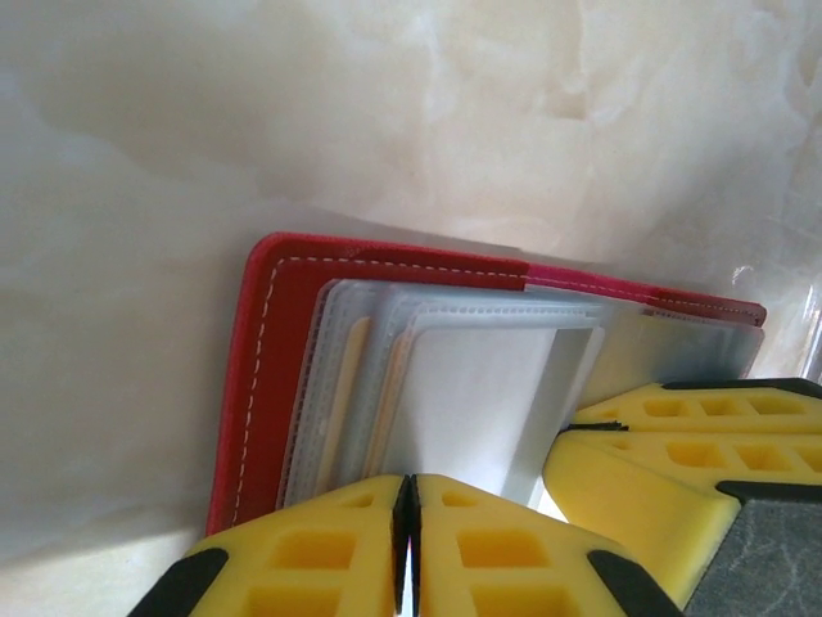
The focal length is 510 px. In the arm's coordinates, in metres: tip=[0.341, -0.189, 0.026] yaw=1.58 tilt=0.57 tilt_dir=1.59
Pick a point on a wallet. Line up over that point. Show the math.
Wallet: pixel (383, 356)
Spot straight below the gripper: (390, 477)
Offset right in the image ≈ -0.002 m
Offset up in the image ≈ 0.027 m
Image right, in the arm's axes = (cos(yaw), sin(yaw)) = (cos(1.58), sin(1.58)) = (-0.009, 1.000)
Image up, in the arm's axes = (-sin(yaw), cos(yaw)) = (-1.000, -0.009)
Move = offset right · image right + offset up · image up = -0.002 · (-0.009, 1.000) + 0.027 · (-1.000, -0.009) = (-0.027, -0.002) m
New position = tip + move = (0.341, -0.189) + (-0.027, -0.002) = (0.314, -0.191) m
Distance to move = √((-0.027)² + (-0.002)²) = 0.027 m
Already lined up (within 0.02 m)? 0.027 ≥ 0.02, so no
